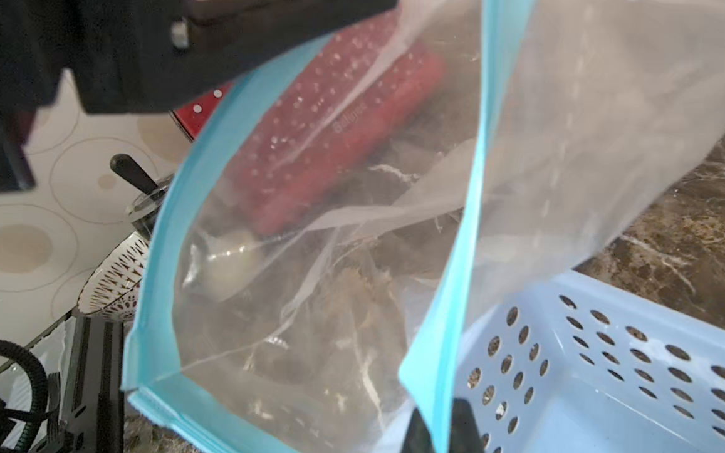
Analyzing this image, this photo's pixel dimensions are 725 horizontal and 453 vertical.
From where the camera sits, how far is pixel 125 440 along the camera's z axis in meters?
0.399

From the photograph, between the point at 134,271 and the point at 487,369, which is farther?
the point at 134,271

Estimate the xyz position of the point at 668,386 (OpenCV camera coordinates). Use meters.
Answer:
(0.123, 0.061, 0.155)

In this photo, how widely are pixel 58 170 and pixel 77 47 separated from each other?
53.5 cm

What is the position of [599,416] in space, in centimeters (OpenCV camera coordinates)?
(11.8, 8.8, 19.8)

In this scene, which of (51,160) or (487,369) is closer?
(487,369)

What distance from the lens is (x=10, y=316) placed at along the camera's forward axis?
60.1 centimetres

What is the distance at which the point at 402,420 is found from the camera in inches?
7.90

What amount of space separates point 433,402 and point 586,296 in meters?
0.107

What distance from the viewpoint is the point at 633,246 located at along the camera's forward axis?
23.9cm

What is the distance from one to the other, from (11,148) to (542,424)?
0.226 meters

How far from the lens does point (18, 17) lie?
7.9 cm

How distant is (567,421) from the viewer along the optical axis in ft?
0.673

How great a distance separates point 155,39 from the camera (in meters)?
0.105

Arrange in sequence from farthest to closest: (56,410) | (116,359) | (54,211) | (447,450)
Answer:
(54,211) > (116,359) > (56,410) > (447,450)

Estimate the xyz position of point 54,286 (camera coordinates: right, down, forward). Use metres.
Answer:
(-0.367, 0.063, 0.605)

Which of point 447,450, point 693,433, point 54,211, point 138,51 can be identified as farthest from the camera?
point 54,211

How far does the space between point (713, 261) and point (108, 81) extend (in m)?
0.278

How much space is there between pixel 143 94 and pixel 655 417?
0.229 metres

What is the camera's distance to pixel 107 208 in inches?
23.28

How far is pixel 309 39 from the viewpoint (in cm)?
12.8

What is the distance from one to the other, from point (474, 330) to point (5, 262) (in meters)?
0.601

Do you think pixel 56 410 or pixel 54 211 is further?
pixel 54 211
